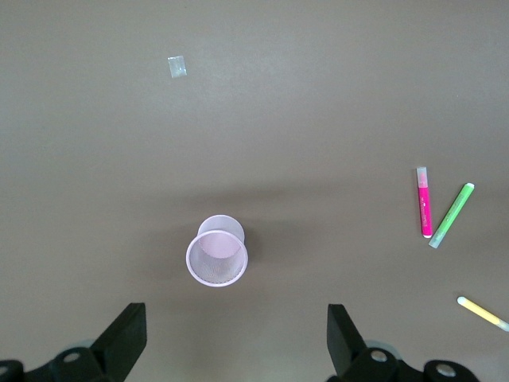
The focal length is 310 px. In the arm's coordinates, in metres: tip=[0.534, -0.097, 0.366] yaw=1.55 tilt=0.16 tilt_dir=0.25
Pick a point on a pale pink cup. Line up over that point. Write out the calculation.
Pale pink cup: pixel (216, 255)
Going straight down, the gripper lands at: (240, 178)
Gap right in the image ≈ -0.046 m
Gap up in the image ≈ -0.132 m
Image right, in the arm's axes = (cos(yaw), sin(yaw)) = (cos(1.55), sin(1.55)) = (0.021, 1.000)
Image up, in the arm's axes = (-sin(yaw), cos(yaw)) = (-1.000, 0.021)
Move = gap right × image right + gap up × image up = -0.046 × (0.021, 1.000) + (-0.132) × (-1.000, 0.021) = (0.131, -0.049) m
Goal = tip + move = (0.534, -0.097) + (0.131, -0.049) = (0.665, -0.146) m
Length of the move = √(0.131² + (-0.049)²) = 0.140 m
Lined up before moving (within 0.02 m)? 0.140 ≥ 0.02, so no
